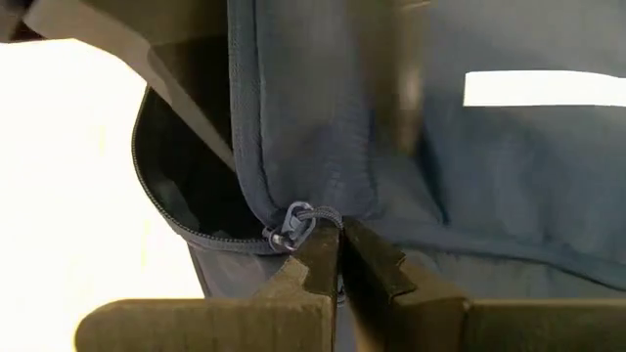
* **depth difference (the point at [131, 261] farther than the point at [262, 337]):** 24.1 centimetres.
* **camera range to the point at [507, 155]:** 17.3 centimetres.
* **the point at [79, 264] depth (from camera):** 27.9 centimetres.
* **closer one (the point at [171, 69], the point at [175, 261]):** The point at [171, 69].
